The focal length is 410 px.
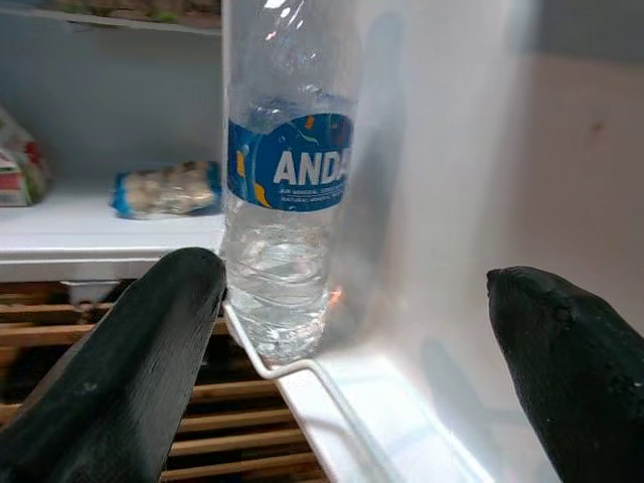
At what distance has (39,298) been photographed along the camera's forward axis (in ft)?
1.25

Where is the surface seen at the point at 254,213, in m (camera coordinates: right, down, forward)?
(-0.034, -0.012, 0.207)

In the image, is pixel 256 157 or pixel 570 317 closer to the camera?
pixel 570 317

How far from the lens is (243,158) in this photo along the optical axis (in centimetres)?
19.4

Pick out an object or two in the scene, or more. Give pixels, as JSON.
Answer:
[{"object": "door rack", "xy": [332, 386]}, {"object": "water bottle", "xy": [287, 181]}]

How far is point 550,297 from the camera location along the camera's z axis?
0.249 ft

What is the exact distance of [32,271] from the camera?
378 millimetres

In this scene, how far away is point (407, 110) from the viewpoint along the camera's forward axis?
221 millimetres

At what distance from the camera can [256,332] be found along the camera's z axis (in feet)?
0.78

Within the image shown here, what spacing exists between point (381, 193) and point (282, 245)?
0.07m

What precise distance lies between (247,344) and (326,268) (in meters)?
0.07

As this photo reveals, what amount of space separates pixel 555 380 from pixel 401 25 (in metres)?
0.19

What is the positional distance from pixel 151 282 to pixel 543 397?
77mm

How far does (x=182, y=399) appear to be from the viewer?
0.08 metres

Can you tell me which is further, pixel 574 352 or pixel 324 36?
pixel 324 36

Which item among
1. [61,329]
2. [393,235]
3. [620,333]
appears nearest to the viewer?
[620,333]

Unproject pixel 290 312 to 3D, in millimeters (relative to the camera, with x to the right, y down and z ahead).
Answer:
(-18, 43, 236)

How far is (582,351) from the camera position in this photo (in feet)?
0.22
